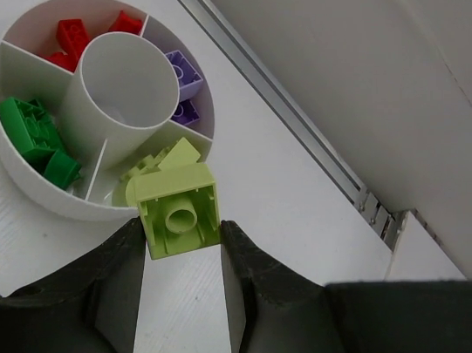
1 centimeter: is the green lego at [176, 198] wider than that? yes
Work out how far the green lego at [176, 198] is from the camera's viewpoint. 5.5 inches
